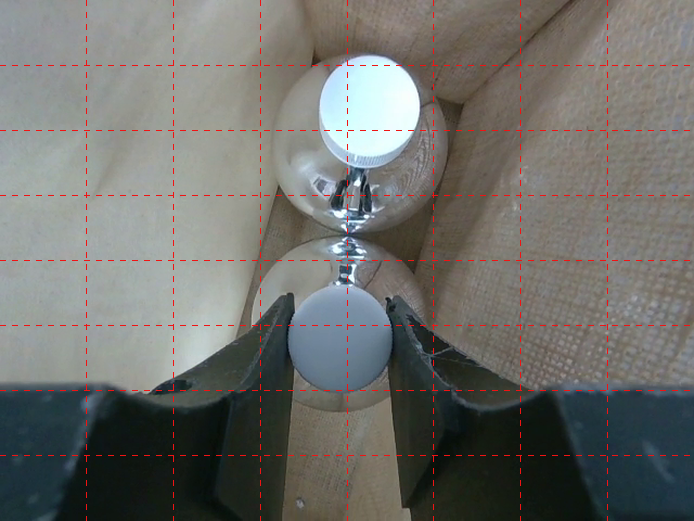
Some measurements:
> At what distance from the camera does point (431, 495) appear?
About 3.1 in
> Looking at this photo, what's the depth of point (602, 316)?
About 4.2 in
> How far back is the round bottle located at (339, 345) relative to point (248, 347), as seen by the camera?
About 0.8 in
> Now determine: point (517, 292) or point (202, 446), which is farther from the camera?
Point (517, 292)
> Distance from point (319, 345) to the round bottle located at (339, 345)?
About 0.2 in
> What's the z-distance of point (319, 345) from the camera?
About 4.7 in
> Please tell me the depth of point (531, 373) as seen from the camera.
About 4.8 in
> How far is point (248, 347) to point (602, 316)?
About 3.5 in
